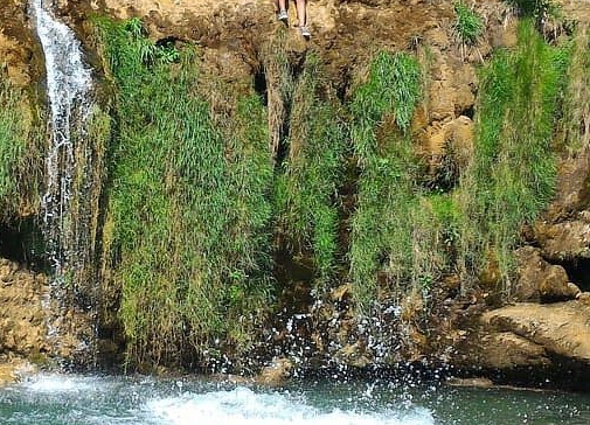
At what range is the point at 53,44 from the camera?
11755 millimetres

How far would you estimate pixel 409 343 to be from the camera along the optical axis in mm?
12176

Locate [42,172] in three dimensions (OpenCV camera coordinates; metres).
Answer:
(-2.35, -0.38, 11.51)

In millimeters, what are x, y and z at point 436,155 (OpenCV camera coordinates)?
(1390, -561, 12638)

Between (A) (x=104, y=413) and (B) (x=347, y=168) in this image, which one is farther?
(B) (x=347, y=168)

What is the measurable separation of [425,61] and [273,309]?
116 inches

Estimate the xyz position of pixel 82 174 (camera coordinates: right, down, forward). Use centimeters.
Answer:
(-198, -36, 1155)

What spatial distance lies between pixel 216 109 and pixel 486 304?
3.18 meters

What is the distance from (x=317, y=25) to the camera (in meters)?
12.6

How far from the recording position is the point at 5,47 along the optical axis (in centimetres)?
1157

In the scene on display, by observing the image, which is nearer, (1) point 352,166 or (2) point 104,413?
(2) point 104,413

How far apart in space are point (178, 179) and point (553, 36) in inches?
171

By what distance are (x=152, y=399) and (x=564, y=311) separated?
13.3 ft

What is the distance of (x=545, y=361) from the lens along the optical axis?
11.8 m

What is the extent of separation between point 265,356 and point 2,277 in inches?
103

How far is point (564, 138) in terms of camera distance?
1254 centimetres

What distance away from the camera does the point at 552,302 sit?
39.9 feet

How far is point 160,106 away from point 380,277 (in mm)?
2689

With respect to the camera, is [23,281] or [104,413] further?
[23,281]

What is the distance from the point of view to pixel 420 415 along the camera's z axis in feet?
34.3

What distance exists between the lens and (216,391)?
10.9m
